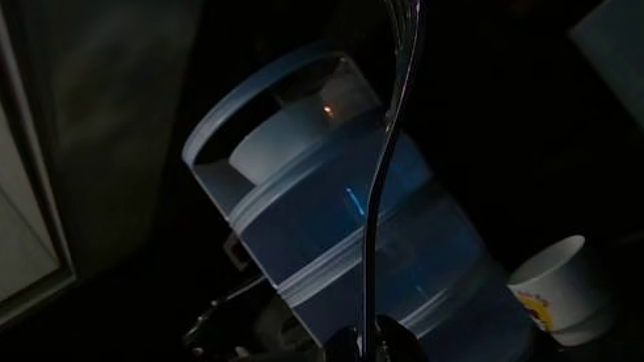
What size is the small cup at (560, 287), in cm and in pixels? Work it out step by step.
True span ≈ 9.9 cm
Edge pixels: (541, 252), (589, 340)
Span in pixels = √((589 − 541)² + (340 − 252)²) = 100 px
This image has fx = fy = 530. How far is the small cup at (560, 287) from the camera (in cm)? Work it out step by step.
Depth = focal length × true span ÷ span in pixels = 530 × 9.9 ÷ 100 = 52.5 cm
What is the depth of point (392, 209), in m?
0.556
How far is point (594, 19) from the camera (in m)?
0.295
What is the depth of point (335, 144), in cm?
59.1
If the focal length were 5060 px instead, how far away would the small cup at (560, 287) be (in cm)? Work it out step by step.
Depth = focal length × true span ÷ span in pixels = 5060 × 9.9 ÷ 100 = 500.9 cm
